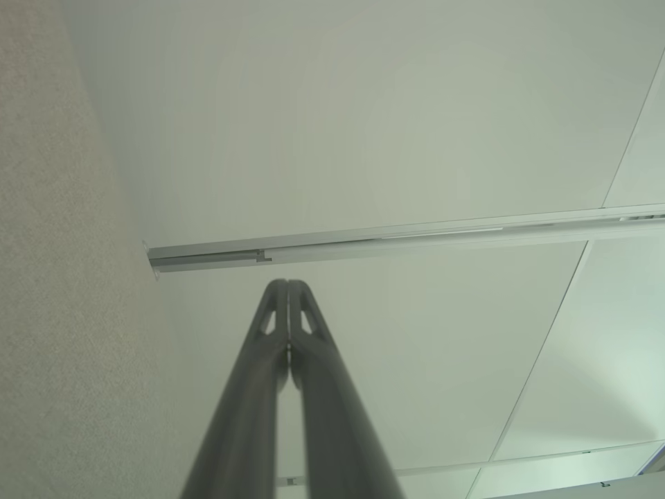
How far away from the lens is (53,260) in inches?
8.20

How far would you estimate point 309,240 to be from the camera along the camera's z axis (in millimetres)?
734

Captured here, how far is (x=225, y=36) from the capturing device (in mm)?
523

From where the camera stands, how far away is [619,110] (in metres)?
0.716

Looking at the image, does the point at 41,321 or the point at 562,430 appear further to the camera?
the point at 562,430

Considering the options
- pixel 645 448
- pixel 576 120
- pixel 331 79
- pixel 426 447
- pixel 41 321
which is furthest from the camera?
pixel 645 448

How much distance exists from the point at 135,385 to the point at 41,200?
7.40 inches

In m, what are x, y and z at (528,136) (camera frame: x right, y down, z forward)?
(0.378, -0.219, 0.706)

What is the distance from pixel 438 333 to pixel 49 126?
0.920 metres

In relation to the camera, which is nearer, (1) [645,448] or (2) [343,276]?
(2) [343,276]

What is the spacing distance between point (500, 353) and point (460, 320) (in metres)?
0.209

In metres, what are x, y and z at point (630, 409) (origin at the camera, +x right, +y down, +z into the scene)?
(1.070, 0.578, 1.269)

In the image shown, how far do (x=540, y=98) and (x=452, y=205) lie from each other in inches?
9.53

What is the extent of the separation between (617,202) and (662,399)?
0.965 m

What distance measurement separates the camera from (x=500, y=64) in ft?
2.065

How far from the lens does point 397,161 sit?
0.682m

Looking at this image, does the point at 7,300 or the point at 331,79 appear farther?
the point at 331,79

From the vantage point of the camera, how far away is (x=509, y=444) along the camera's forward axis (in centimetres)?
126.7

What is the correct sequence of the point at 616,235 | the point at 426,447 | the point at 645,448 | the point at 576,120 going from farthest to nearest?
the point at 645,448 > the point at 426,447 > the point at 616,235 > the point at 576,120

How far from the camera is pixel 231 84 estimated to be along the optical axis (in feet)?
1.829

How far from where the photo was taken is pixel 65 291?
0.705 feet

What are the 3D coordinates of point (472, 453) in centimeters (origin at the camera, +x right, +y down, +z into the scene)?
(51.9, 76.3, 127.8)

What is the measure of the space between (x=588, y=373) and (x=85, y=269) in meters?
1.381
